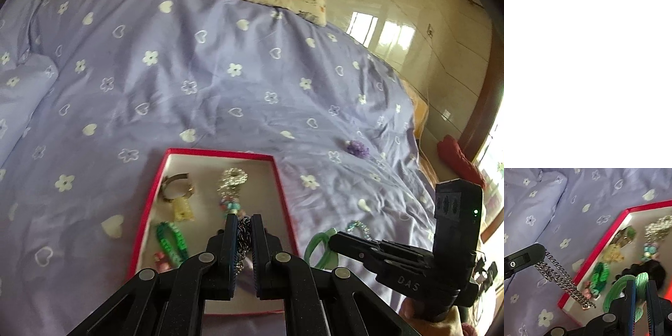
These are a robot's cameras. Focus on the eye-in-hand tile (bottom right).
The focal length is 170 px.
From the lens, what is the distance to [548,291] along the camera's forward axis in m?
0.410

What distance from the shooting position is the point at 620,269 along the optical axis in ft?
1.018

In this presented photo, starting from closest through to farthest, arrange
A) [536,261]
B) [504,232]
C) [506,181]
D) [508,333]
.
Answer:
1. [536,261]
2. [508,333]
3. [504,232]
4. [506,181]

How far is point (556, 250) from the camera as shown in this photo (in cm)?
53.9

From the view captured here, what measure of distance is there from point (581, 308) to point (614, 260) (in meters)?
0.113

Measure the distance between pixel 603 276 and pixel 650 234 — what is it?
121mm

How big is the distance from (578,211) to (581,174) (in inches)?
7.79

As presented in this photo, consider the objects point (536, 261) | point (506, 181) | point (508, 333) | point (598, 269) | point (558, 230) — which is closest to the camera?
point (536, 261)

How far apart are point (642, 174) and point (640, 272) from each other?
0.352m

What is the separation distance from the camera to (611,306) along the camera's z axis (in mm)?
95

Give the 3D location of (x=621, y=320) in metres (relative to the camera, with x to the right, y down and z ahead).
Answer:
(0.016, 0.035, 0.081)

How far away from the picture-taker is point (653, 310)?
3.23 inches

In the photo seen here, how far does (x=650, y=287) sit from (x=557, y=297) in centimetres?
30.4

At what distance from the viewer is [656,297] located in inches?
3.61

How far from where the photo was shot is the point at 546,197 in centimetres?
74.1

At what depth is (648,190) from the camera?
1.387ft

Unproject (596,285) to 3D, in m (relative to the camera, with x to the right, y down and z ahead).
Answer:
(0.014, 0.062, 0.309)

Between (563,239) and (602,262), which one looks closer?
(602,262)

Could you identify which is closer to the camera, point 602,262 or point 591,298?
point 591,298

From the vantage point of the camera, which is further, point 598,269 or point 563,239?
point 563,239

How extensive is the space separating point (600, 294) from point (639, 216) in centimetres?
20.8

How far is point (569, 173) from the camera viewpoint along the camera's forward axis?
2.470ft

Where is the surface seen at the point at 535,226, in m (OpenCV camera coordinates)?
(-0.236, -0.105, 0.714)
